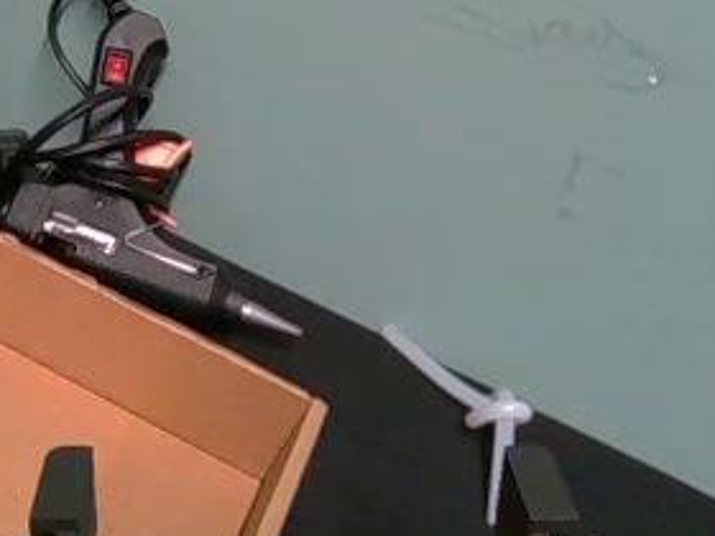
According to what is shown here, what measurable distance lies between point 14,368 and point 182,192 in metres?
0.125

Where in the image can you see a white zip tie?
(476, 409)

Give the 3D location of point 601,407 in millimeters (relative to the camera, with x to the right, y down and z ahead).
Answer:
(101, 57, 438)

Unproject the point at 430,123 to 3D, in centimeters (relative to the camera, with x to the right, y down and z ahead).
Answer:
(2.8, -5.7, 39.7)

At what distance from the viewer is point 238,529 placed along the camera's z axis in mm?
322

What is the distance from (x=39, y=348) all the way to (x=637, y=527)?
0.783 feet

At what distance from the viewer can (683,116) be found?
1.232ft

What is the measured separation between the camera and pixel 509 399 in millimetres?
409

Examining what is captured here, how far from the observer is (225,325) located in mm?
398

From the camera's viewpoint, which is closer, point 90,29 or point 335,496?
point 335,496

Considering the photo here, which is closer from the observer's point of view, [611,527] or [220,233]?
[611,527]

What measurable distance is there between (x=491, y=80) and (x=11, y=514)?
228mm

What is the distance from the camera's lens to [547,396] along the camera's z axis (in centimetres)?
44.2

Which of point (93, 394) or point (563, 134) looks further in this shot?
point (563, 134)

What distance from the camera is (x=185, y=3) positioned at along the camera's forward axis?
0.397 m

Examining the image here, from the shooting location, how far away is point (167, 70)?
411 mm

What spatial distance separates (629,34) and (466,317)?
0.443 feet

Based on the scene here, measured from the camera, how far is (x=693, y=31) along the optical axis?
36.1 centimetres
